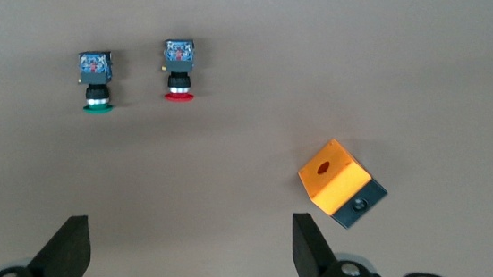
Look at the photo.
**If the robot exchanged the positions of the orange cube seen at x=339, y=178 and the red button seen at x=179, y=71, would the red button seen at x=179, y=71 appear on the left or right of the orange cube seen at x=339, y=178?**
right

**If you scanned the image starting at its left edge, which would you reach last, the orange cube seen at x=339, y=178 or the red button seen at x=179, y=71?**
the orange cube

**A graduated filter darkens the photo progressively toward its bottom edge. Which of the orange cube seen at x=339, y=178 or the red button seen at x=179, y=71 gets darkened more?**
the orange cube

